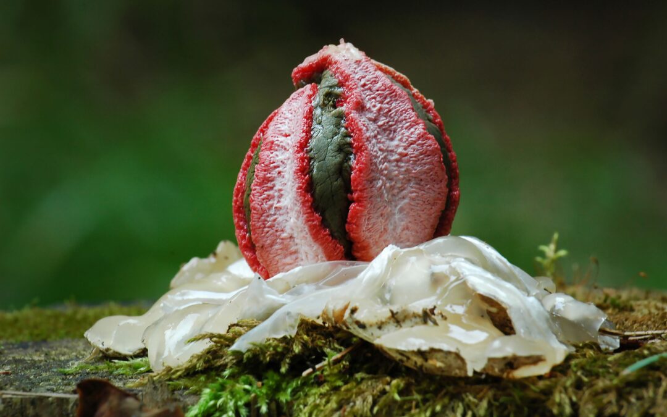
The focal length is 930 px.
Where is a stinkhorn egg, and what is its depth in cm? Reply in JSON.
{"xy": [343, 168], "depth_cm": 13.1}
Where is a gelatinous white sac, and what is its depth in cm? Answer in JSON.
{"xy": [377, 308], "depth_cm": 11.1}
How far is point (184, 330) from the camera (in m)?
0.124
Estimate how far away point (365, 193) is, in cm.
12.9
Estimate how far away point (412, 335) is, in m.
0.106
